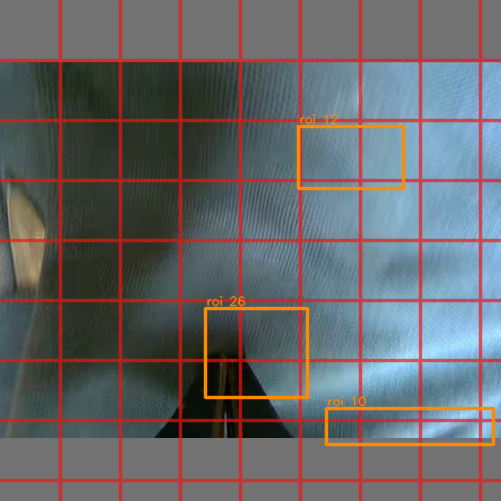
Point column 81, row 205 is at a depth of 0.09 meters.
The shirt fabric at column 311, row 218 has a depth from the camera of 0.10 meters.
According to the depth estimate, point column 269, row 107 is 0.09 meters from the camera.
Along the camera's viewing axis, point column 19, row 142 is 0.09 meters out.
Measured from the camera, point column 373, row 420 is 0.13 meters away.
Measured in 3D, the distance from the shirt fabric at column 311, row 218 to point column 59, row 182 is 0.07 meters.
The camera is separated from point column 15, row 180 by 0.09 meters.
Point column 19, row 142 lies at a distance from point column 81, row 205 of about 0.02 meters.
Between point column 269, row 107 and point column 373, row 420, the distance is 0.12 meters.
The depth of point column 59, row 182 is 0.09 meters.
